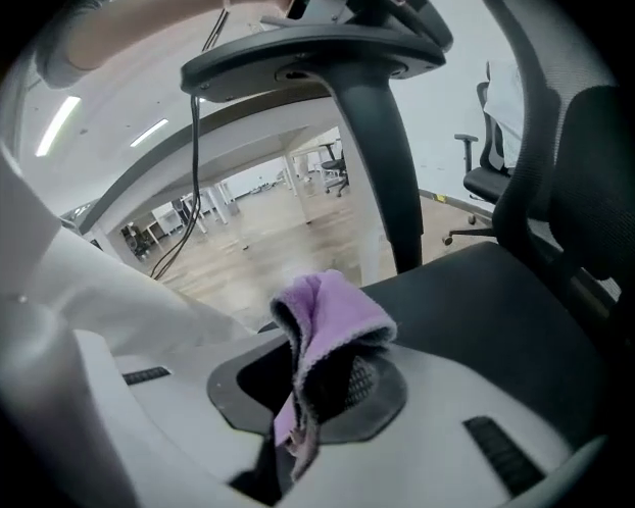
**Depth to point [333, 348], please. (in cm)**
7.1

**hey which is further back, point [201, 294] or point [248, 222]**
point [248, 222]

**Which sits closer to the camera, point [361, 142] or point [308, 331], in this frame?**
point [308, 331]

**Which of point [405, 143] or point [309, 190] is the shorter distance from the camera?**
point [405, 143]

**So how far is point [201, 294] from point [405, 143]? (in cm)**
149.7

